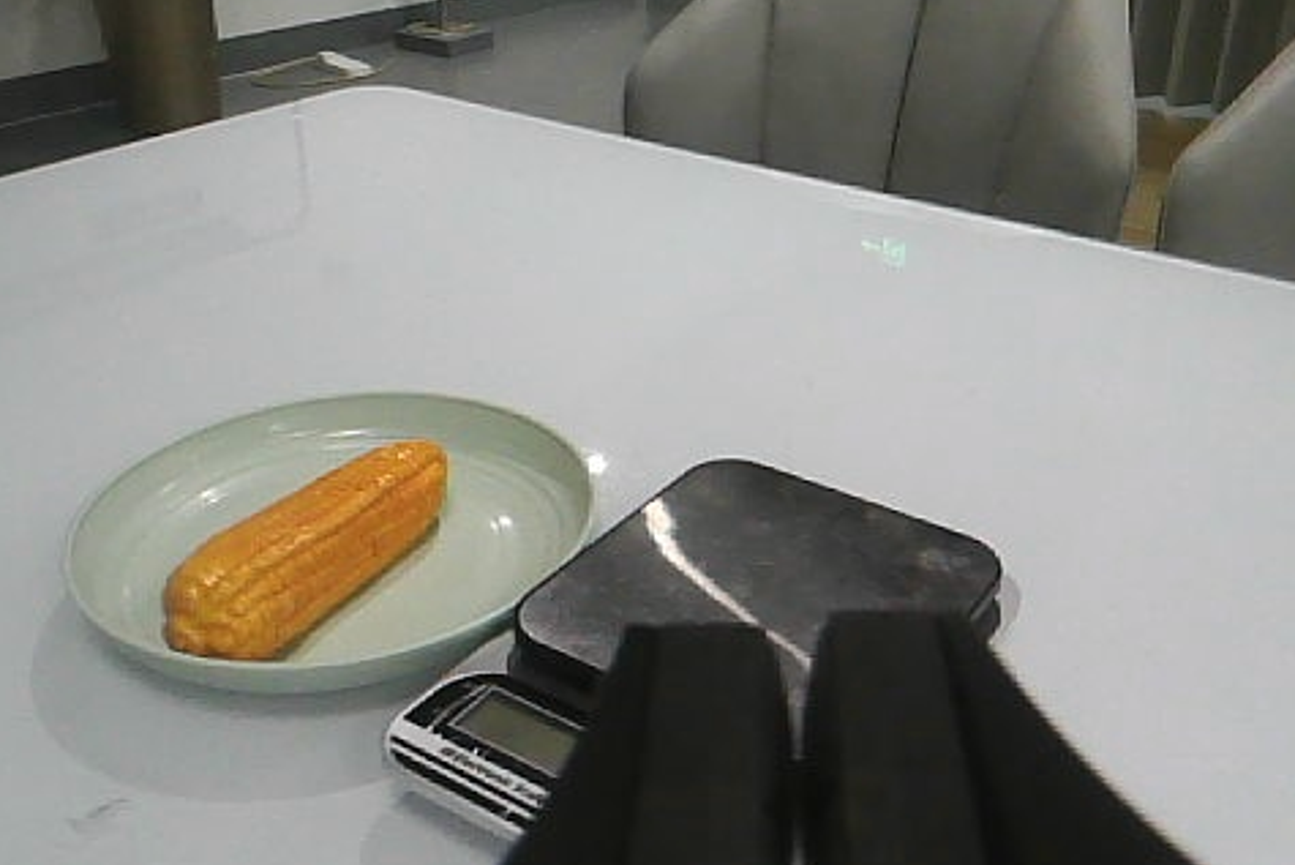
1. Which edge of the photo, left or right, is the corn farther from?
Right.
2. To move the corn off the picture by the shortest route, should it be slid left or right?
Left.
